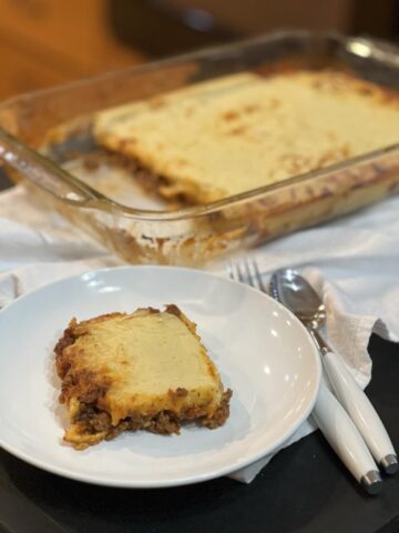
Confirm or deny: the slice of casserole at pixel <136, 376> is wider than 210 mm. nope
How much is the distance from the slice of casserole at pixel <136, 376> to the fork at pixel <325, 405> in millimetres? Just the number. 121
